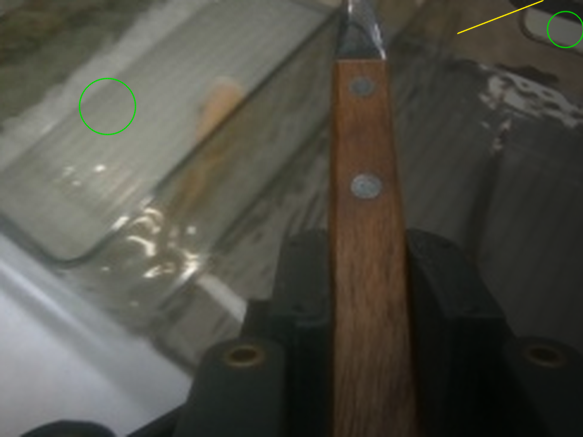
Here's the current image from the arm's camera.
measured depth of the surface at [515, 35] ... 0.302m.
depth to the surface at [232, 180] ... 0.243m.
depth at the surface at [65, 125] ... 0.332m.
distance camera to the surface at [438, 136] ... 0.297m.
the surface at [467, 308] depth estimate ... 0.071m.
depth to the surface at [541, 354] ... 0.068m.
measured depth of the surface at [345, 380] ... 0.077m.
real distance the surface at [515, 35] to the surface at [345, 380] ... 0.290m.
